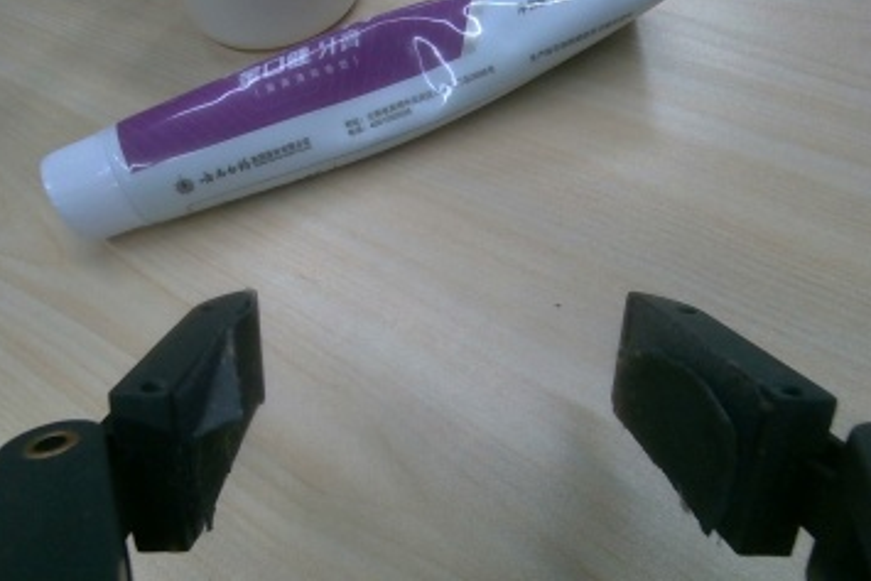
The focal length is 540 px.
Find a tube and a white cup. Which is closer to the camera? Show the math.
Tube: pixel (337, 99), depth ≈ 14.9 cm
White cup: pixel (251, 20), depth ≈ 18.5 cm
Comparison: 14.9 < 18.5
Closer: tube
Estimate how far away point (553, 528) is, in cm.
11.0
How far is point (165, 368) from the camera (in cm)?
6.8
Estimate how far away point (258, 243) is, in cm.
15.5
